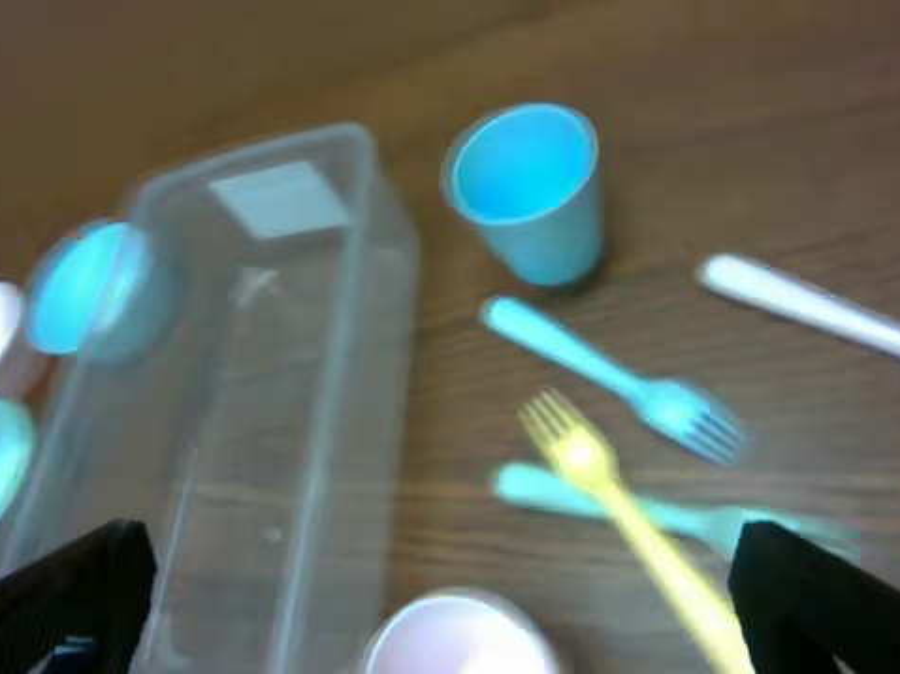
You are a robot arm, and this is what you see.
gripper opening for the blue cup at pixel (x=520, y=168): 0.076 m
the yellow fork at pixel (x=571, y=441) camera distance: 0.308 m
